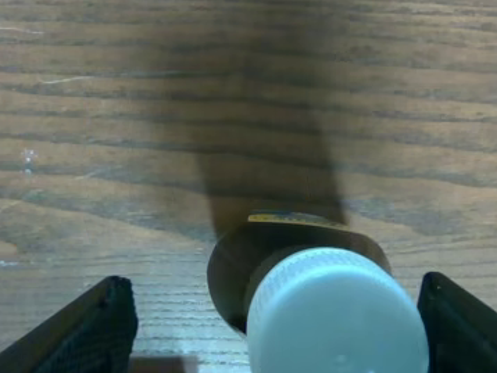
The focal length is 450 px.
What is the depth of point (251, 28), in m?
0.19
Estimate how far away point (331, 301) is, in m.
0.07
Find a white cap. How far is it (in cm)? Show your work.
Position in the image: (336, 326)
Endpoints: (249, 318), (419, 318)
Size in pixels = 419 − 249 = 170 px
Physical size ≈ 2.8 cm
Distance from the camera = focal length × physical size ÷ size in pixels = 450 × 2.8 ÷ 170 = 7.4 cm
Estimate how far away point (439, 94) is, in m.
0.19
